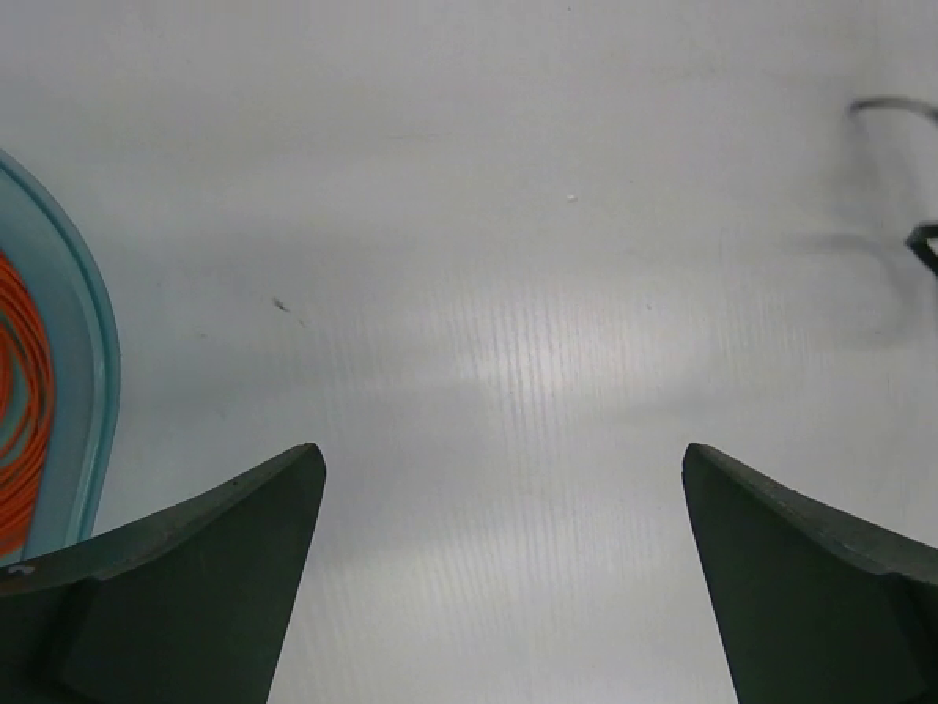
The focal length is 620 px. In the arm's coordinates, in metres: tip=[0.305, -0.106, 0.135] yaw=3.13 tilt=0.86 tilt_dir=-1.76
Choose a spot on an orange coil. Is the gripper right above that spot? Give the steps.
Orange coil: at (25, 358)
Where the gripper would land: (446, 415)
Gap right in the image ≈ -0.161 m
Gap up in the image ≈ 0.025 m
Image right, in the arm's axes = (cos(yaw), sin(yaw)) = (cos(3.13), sin(3.13)) = (-1.000, 0.012)
Image up, in the arm's axes = (-sin(yaw), cos(yaw)) = (-0.012, -1.000)
Move = gap right × image right + gap up × image up = -0.161 × (-1.000, 0.012) + 0.025 × (-0.012, -1.000) = (0.161, -0.027) m
Target = tip + move = (0.305, -0.106) + (0.161, -0.027) = (0.466, -0.133) m
Length of the move = √(0.161² + (-0.027)²) = 0.163 m
Lined up (within 0.02 m)? 0.163 ≥ 0.02, so no
